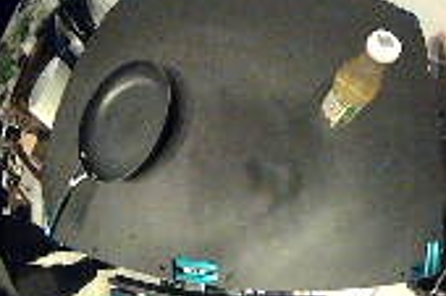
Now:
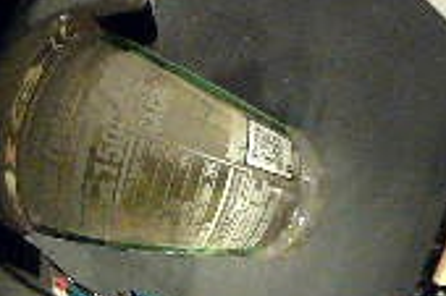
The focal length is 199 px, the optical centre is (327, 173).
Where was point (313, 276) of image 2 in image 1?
[332, 213]
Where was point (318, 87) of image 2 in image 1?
[298, 72]
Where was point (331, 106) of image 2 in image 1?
[311, 81]
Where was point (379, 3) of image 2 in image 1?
[327, 8]
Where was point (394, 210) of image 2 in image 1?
[389, 147]
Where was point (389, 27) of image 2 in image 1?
[339, 21]
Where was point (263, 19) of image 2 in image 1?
[248, 41]
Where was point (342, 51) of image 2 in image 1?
[308, 45]
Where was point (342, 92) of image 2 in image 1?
[316, 71]
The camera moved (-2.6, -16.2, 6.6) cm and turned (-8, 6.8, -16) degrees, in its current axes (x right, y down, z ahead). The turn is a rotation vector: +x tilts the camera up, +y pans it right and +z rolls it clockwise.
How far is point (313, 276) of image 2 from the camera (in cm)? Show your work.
Same point in image 1: (332, 213)
Lens distortion: too large to triangulate
Depth by eye ≈ 32.4 cm
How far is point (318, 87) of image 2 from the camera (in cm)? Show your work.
Same point in image 1: (298, 72)
Lens distortion: too large to triangulate
Depth by eye ≈ 31.4 cm
